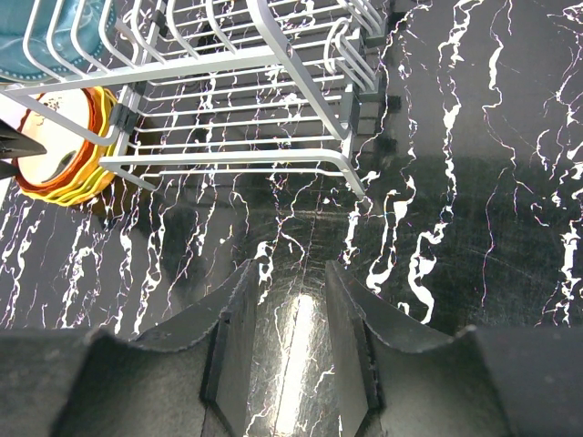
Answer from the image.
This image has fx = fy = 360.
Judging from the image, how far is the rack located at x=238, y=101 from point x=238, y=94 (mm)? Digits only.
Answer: 12
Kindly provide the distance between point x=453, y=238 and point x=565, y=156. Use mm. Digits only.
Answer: 122
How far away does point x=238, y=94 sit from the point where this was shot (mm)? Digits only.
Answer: 483
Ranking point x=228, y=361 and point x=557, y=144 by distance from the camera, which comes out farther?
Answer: point x=557, y=144
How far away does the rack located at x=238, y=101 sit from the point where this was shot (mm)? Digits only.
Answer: 479
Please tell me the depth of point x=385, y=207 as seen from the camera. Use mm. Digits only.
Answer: 369
